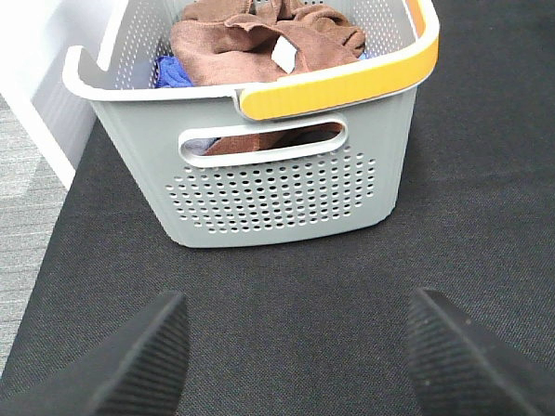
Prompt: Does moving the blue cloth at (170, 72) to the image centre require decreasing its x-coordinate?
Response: no

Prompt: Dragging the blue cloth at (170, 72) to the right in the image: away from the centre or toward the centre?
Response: toward the centre

